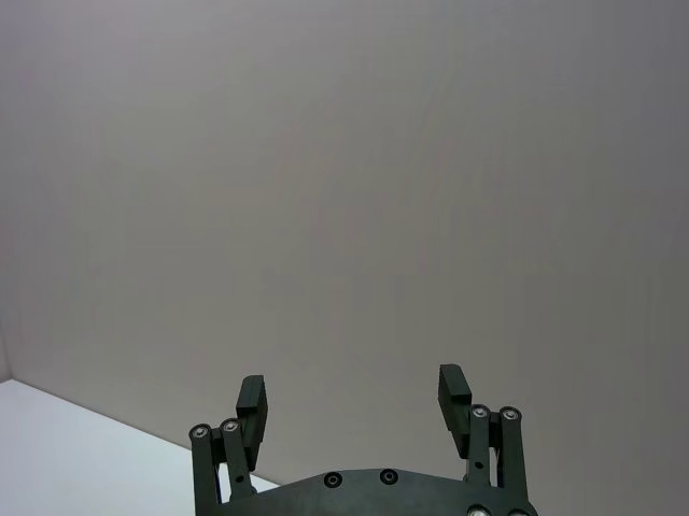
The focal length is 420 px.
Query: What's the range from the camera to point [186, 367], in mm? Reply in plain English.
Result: It's about 571 mm away.
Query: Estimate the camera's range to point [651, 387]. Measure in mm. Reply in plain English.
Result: 332 mm or so.
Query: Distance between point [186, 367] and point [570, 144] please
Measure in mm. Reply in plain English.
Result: approx 518 mm
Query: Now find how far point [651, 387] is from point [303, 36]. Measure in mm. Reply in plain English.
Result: Somewhere around 439 mm.
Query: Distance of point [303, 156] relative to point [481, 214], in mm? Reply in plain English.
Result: It's about 191 mm.
